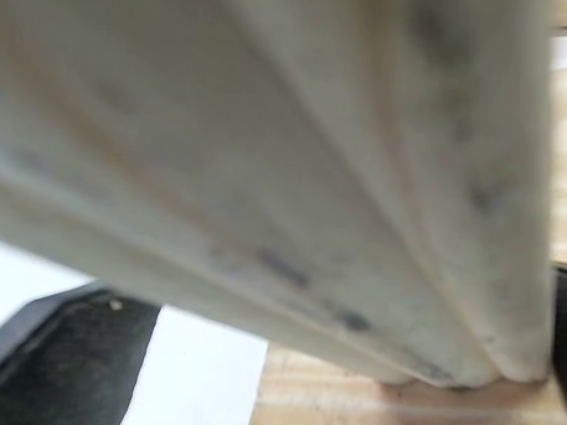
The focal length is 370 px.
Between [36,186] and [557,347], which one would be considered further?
[557,347]

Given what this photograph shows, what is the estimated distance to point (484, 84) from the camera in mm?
45

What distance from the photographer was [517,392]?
74 mm

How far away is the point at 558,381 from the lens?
0.07 meters

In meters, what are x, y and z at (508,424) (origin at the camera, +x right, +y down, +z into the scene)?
(0.047, 0.044, 0.070)

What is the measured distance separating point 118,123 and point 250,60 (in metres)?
0.02

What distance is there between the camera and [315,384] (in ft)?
0.29

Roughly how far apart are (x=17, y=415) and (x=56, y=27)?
0.05 metres

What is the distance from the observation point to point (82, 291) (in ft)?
0.23

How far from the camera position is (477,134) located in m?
0.05

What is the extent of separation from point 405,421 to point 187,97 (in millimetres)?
78

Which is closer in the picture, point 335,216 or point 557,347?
point 335,216

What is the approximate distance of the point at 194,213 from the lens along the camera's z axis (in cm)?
5.2

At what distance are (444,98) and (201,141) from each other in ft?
0.10

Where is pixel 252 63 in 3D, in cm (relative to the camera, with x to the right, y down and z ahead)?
(-0.3, -1.7, 4.6)

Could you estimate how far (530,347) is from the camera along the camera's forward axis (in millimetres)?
67

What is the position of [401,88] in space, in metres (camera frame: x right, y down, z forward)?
(0.014, -0.015, 0.046)

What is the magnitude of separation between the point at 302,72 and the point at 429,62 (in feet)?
0.05

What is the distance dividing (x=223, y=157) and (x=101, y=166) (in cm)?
1.5

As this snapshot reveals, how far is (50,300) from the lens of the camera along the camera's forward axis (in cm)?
6.7

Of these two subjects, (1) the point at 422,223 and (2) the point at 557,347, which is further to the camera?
(2) the point at 557,347
